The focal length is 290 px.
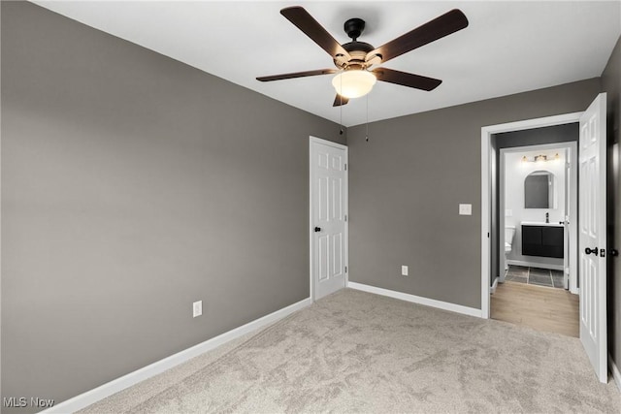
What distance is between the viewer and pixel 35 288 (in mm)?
1667

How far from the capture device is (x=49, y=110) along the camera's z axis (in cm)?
171

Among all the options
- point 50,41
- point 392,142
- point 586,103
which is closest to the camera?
point 50,41

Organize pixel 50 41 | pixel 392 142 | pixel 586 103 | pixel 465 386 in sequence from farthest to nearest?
pixel 392 142, pixel 586 103, pixel 465 386, pixel 50 41

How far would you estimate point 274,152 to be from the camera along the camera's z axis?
3.18 meters

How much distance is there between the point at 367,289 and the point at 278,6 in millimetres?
3568

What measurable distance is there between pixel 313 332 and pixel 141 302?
158 centimetres

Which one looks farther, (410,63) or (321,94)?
(321,94)

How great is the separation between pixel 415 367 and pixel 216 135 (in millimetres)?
2562

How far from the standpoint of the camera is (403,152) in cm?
381

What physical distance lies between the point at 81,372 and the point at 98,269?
2.15 ft

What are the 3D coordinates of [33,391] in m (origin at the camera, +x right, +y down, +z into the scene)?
(-1.60, 1.06, 1.65)

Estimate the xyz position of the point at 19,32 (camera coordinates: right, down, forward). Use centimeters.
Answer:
(-162, -97, 160)

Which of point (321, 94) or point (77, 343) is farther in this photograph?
point (321, 94)

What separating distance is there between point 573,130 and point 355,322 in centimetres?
385

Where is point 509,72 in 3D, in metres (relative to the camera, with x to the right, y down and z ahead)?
(1.73, -1.17, 2.49)

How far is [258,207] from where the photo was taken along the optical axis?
9.92 feet

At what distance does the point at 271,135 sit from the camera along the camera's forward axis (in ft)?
10.3

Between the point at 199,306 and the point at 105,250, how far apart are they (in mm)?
889

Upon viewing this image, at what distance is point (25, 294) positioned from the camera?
1634 mm

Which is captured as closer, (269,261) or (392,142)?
(269,261)

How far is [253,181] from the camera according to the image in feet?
9.72

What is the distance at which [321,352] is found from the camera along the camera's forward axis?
2.47m
